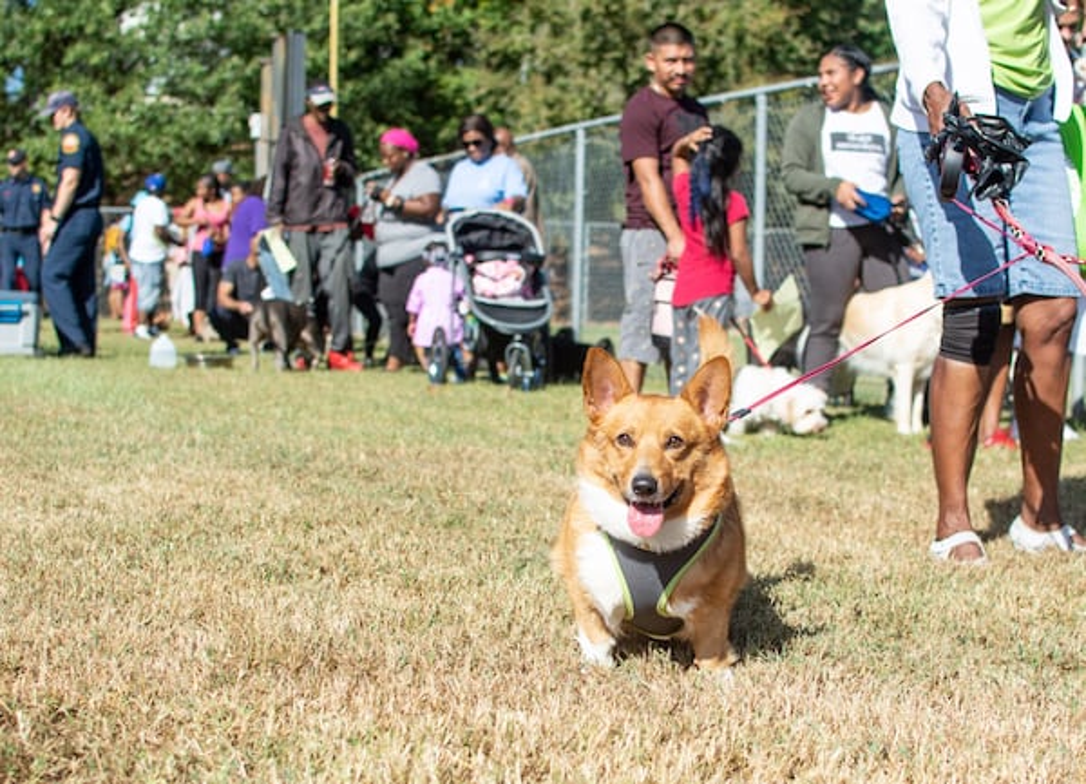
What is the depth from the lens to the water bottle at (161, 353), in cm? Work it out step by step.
Edge pixels: (163, 332), (163, 368)
Actual size across the view ≈ 32.8 cm
Apparent size = 368 - 332 = 36 px
Focal length ≈ 1380 px
Depth = focal length × actual size / apparent size = 1380 × 32.8 / 36 = 1257.3 cm
